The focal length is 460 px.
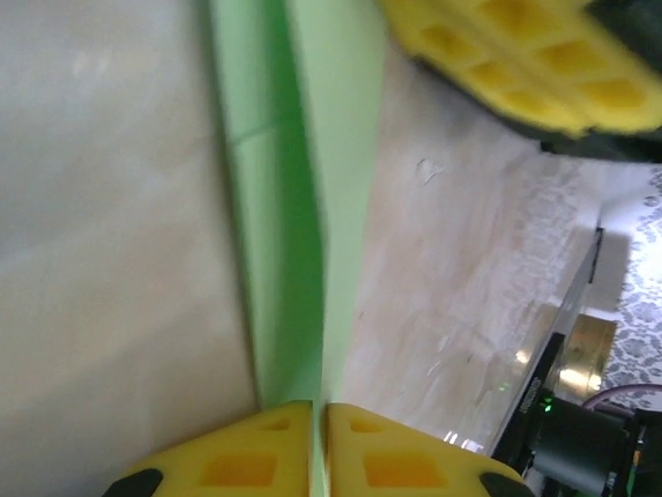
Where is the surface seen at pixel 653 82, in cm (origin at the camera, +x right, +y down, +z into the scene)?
(4.6, -2.4, 6.7)

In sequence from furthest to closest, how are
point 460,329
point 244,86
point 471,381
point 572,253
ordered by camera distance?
point 572,253 > point 471,381 > point 460,329 > point 244,86

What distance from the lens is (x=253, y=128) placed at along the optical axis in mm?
68

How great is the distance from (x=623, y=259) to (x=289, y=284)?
0.629m

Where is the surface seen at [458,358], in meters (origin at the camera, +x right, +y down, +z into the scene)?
(0.053, 0.046, 0.192)

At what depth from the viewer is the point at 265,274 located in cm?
7.7

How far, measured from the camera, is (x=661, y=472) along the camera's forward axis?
302 millimetres

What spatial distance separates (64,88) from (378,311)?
9.0 centimetres

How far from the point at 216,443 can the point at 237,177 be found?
0.139 feet

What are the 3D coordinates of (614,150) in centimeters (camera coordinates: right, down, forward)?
(6.2, -2.1, 10.1)

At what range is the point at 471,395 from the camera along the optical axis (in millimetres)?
228

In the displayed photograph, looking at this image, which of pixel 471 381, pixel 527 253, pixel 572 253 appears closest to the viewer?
pixel 471 381

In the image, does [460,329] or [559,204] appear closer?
[460,329]

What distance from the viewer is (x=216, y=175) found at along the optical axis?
6.7 cm

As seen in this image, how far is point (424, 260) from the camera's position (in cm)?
13.8

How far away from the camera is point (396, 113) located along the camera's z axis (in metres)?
0.105

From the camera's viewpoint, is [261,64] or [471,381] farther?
[471,381]

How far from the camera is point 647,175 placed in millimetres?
528

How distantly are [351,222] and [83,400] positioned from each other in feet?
0.198

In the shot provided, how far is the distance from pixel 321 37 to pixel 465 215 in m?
0.099

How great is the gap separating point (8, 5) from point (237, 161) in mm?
32

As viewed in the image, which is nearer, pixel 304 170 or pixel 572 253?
pixel 304 170

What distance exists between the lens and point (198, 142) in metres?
0.063
